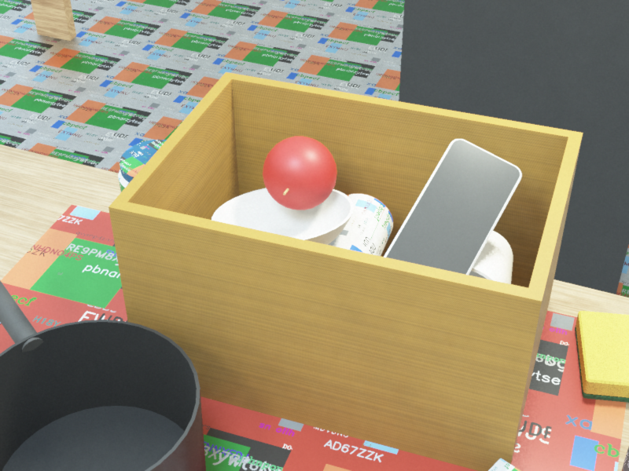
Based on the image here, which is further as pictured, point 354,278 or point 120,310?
point 120,310

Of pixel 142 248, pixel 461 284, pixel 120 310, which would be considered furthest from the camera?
pixel 120 310

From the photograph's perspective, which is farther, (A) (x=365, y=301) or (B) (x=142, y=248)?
(B) (x=142, y=248)

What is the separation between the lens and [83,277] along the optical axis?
1111mm

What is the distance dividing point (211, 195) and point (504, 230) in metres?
0.317

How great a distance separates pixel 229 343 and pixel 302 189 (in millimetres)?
168

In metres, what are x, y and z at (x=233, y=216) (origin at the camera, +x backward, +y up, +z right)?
(-0.995, 0.020, -0.083)

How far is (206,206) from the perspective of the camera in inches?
40.69

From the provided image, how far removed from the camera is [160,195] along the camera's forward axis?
0.916 m

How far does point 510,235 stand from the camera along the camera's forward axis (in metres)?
1.028

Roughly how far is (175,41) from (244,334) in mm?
2900

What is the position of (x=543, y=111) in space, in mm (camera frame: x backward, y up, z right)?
(-2069, 268, 493)

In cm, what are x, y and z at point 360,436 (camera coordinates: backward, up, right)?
(-92.0, -19.3, 4.4)

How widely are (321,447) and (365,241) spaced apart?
210mm

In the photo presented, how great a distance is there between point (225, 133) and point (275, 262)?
26.7cm

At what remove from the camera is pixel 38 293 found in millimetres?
1089

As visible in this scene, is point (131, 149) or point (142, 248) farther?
point (131, 149)

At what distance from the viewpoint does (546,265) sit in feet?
2.567

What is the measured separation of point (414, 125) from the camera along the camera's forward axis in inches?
38.83

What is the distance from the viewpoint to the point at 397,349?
0.833 m

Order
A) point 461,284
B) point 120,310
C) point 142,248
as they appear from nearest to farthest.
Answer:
point 461,284 → point 142,248 → point 120,310

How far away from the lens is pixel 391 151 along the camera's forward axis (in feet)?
3.331

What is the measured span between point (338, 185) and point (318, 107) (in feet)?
0.321
